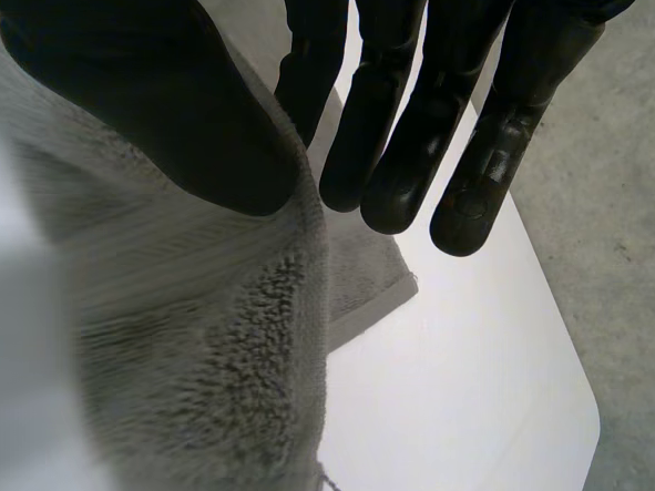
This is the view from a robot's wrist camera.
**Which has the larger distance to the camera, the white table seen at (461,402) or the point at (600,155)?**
The point at (600,155).

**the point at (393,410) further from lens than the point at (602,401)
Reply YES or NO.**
NO.

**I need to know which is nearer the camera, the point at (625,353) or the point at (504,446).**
The point at (504,446).

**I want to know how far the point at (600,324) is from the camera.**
62.7 centimeters.

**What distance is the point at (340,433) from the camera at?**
28.5 centimeters.

